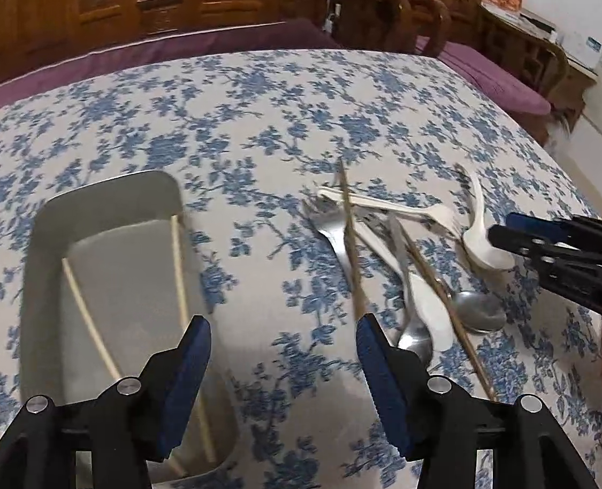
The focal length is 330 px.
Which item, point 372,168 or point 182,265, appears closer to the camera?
point 182,265

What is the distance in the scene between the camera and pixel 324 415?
188 millimetres

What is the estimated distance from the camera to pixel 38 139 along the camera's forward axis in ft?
1.091

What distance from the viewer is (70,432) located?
0.193ft

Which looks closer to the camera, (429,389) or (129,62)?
(429,389)

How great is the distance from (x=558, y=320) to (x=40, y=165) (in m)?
0.596

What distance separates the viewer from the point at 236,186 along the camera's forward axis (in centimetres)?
30.2

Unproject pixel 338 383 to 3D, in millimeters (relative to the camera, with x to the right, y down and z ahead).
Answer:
(26, 91, 202)

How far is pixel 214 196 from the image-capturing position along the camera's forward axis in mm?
291

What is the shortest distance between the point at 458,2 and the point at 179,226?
1.596m

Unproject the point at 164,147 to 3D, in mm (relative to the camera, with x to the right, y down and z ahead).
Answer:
(-150, -106, 329)

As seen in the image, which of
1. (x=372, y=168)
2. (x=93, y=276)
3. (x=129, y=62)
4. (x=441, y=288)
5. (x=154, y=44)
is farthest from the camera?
(x=154, y=44)

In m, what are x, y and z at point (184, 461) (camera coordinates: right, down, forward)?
(-0.068, 0.132, 0.159)

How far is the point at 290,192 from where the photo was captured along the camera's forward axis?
0.303 m

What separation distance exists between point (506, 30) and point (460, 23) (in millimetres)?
228

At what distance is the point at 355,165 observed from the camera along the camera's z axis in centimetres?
33.9

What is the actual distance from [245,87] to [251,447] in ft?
1.425

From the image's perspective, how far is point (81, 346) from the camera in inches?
7.44

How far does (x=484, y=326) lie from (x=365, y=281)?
102mm

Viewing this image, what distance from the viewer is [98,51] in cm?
80.3

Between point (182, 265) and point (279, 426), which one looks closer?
point (279, 426)

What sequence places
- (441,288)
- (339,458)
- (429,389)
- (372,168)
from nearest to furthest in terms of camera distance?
1. (429,389)
2. (339,458)
3. (441,288)
4. (372,168)

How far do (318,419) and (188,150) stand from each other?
0.287 m
